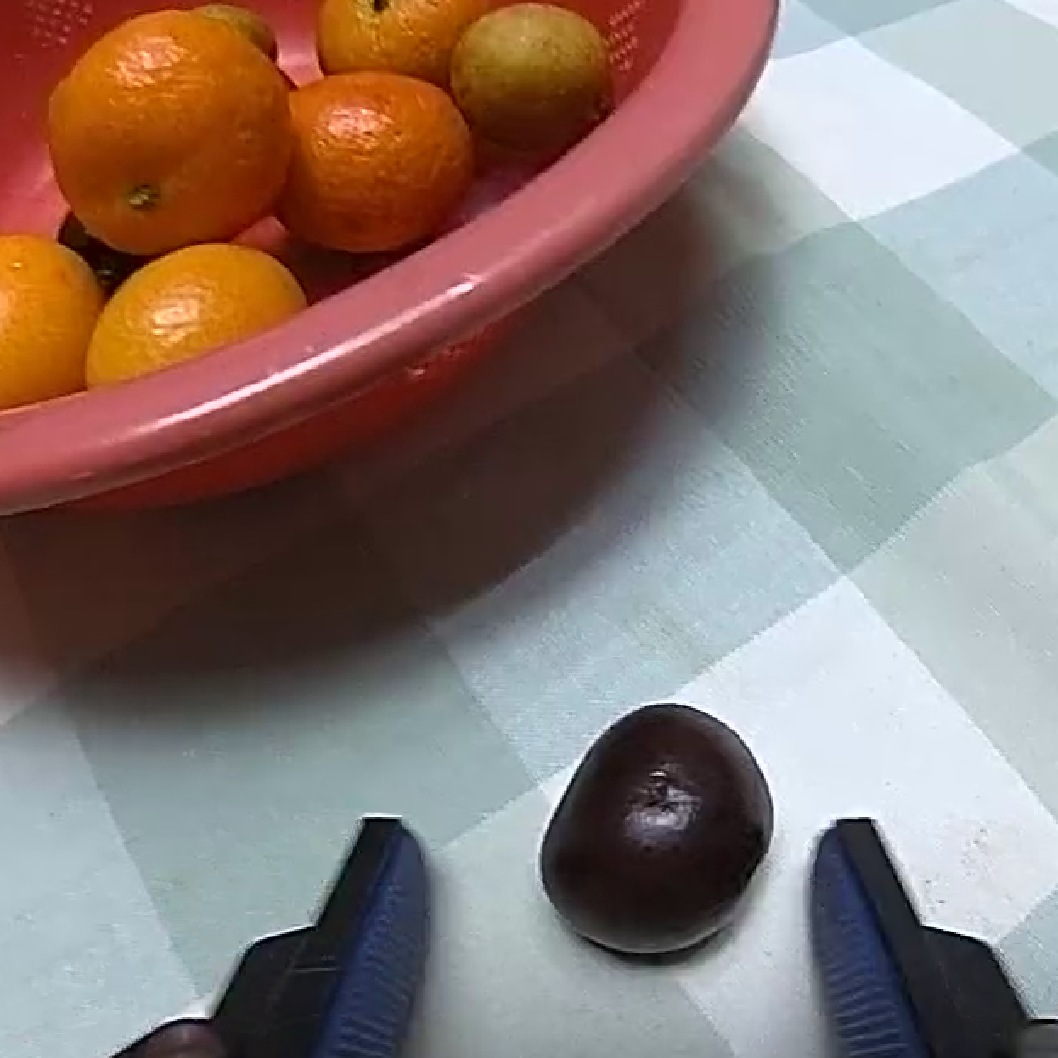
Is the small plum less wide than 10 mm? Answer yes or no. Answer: No
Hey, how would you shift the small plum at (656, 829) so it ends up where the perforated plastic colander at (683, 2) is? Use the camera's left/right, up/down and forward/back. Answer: 5 mm to the right, 110 mm up, 25 mm forward
